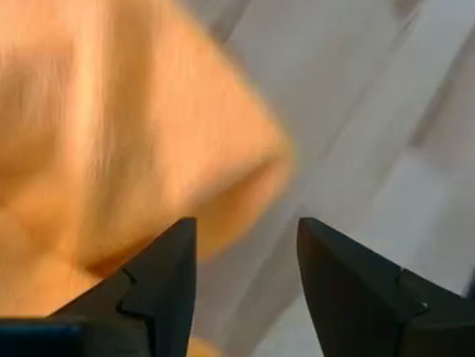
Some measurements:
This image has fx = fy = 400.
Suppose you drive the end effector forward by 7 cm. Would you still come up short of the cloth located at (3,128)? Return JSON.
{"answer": false}

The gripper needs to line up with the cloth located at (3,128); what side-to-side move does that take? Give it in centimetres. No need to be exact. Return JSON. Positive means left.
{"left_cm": 9}

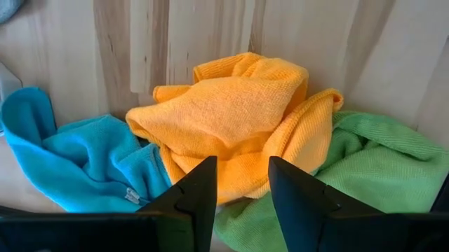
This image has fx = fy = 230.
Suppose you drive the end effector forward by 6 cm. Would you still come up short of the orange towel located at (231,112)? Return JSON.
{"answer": true}

